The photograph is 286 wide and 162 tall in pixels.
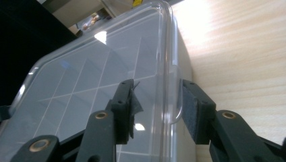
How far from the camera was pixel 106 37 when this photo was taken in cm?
22.1

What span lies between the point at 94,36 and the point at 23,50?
4.860 ft

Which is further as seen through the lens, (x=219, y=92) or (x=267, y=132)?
(x=219, y=92)

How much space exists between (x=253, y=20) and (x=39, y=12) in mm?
1670

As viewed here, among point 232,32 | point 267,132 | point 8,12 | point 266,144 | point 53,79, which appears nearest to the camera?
point 266,144

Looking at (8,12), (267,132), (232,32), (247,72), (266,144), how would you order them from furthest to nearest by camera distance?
(8,12), (232,32), (247,72), (267,132), (266,144)

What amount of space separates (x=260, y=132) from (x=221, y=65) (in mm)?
89

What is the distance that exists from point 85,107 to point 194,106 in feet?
0.567

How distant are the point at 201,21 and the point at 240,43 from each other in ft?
0.264

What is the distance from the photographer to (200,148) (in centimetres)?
16.0

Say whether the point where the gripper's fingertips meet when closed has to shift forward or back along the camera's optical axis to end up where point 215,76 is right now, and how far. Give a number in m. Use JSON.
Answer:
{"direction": "forward", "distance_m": 0.080}

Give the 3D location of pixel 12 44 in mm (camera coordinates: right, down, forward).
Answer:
(-1124, -310, 1256)

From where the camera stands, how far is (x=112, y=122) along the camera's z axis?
0.064 meters

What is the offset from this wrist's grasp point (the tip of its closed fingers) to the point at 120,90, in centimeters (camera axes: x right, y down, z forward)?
(-2.1, -0.1, -2.9)

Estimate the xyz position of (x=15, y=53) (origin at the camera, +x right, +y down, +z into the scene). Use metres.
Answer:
(-1.093, -0.234, 1.253)

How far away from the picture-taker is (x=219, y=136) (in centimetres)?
6.2

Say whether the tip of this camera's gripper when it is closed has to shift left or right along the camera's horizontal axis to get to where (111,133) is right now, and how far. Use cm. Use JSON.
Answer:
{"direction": "left", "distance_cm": 2.1}

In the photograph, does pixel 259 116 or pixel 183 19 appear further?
pixel 183 19

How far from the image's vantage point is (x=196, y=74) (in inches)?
8.19

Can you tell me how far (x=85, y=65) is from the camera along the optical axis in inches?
9.27

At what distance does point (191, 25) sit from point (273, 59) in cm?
13.5

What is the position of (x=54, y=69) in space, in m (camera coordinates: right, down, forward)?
(-0.171, -0.021, 0.281)

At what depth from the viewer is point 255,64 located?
0.570 feet

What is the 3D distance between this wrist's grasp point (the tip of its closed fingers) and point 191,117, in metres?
0.041

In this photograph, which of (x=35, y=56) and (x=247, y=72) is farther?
(x=35, y=56)

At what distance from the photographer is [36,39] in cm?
137.8

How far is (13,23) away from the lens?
1.276m
